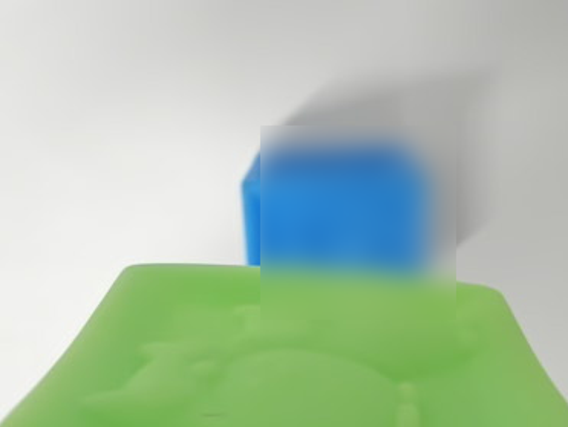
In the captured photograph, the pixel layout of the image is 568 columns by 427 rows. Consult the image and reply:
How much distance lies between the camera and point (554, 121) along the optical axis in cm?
26.6

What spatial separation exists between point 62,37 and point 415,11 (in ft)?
0.386

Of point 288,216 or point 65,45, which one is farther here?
point 65,45

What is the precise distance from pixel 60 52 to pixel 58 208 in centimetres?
5.4

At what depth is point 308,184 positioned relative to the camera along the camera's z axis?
0.225 meters

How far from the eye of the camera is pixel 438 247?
278 millimetres

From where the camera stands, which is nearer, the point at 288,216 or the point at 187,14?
the point at 288,216

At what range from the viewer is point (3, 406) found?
0.300m

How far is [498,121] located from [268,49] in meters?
0.082

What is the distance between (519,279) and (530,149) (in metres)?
0.048

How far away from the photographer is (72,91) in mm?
271

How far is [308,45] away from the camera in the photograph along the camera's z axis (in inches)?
10.40

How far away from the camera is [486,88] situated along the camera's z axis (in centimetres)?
26.5

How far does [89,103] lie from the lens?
272mm

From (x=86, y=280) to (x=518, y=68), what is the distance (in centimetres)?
17.0

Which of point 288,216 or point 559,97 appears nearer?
point 288,216

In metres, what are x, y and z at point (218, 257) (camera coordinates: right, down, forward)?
(-0.024, 0.016, 0.282)

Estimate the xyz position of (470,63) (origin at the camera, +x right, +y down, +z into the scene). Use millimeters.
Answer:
(63, -50, 263)

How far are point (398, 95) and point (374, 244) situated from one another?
0.211 ft

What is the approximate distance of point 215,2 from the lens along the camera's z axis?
263mm

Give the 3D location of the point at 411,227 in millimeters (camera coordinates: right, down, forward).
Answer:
(37, 4, 224)
